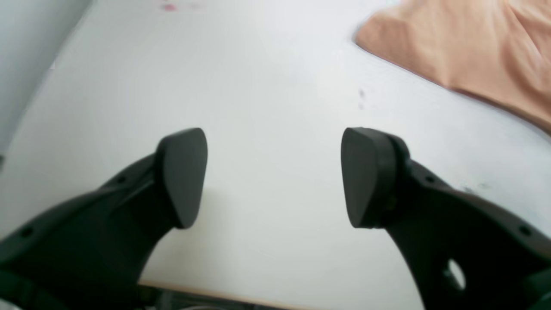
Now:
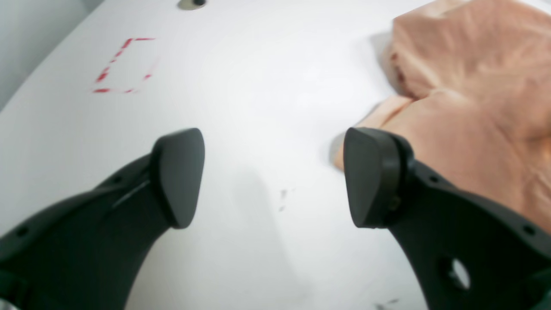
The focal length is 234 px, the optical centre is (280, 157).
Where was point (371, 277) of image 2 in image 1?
[452, 164]
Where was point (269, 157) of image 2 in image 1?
[343, 62]
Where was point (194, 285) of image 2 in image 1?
[281, 166]
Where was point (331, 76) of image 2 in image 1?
out of view
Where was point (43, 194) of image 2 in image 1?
[141, 99]
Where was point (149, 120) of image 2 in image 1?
[220, 34]
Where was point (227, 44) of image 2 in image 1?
out of view
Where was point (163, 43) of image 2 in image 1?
out of view
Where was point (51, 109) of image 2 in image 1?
[130, 30]
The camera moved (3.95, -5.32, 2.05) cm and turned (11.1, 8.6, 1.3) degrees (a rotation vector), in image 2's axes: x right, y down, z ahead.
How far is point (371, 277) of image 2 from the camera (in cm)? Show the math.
Match in image 1: (452, 164)
Lens distortion: small
Corrected for the turn = (452, 164) rotated by (-11.1, -8.6, -1.3) degrees = (407, 204)
Parallax in y = 204 - 277 = -73 px
Pixels from centre = 204 - 157 = 47 px
Depth = (focal length × move down - pixels from centre × move ahead) / parallax = (234 × (-5.32) - 47 × 2.05) / (-73) = (-1244.88 - 96.35) / (-73) = -1341.23 / (-73) = 18.4 cm
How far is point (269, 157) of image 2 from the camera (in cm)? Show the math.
Match in image 1: (343, 62)
Lens distortion: small
Corrected for the turn = (343, 62) rotated by (-11.1, -8.6, -1.3) degrees = (303, 112)
Parallax in y = 112 - 157 = -45 px
Pixels from centre = 112 - 157 = -45 px
Depth = (focal length × move down - pixels from centre × move ahead) / parallax = (234 × (-5.32) - (-45) × 2.05) / (-45) = (-1244.88 - (-92.25)) / (-45) = -1152.63 / (-45) = 25.6 cm
